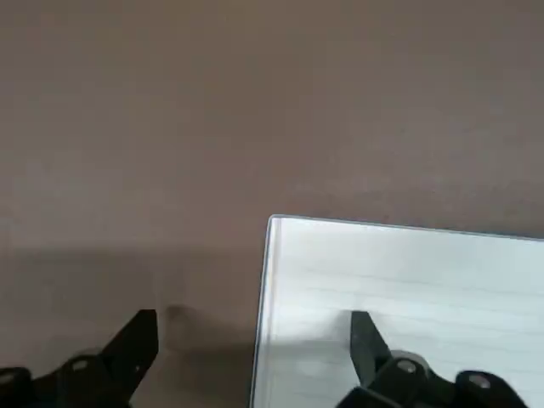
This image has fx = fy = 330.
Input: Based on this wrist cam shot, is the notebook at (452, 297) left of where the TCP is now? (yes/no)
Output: No.
